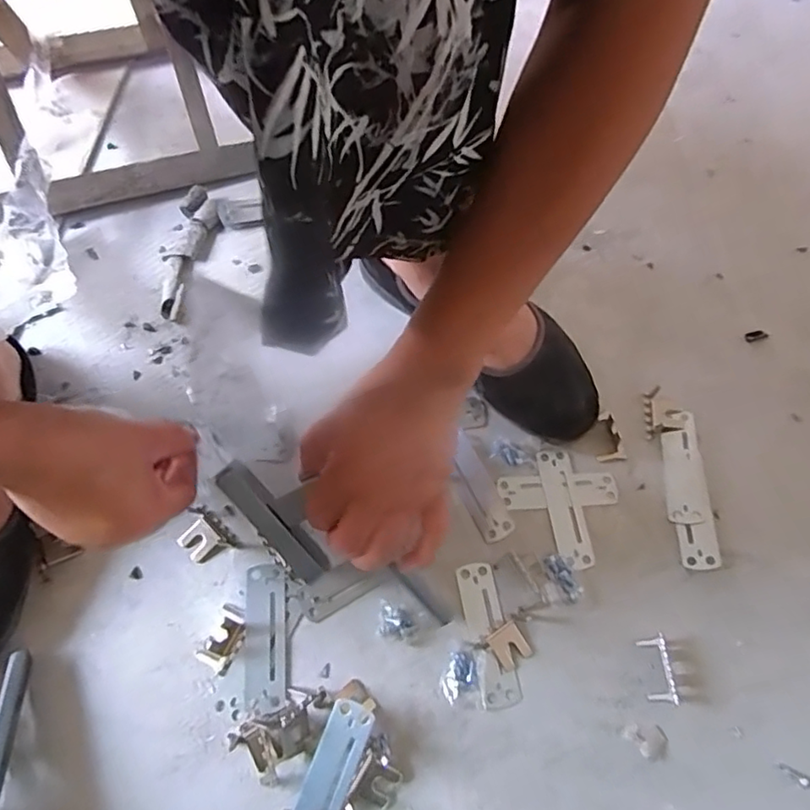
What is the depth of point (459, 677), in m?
0.402
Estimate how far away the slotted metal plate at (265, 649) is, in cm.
41.2
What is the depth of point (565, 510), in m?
0.460
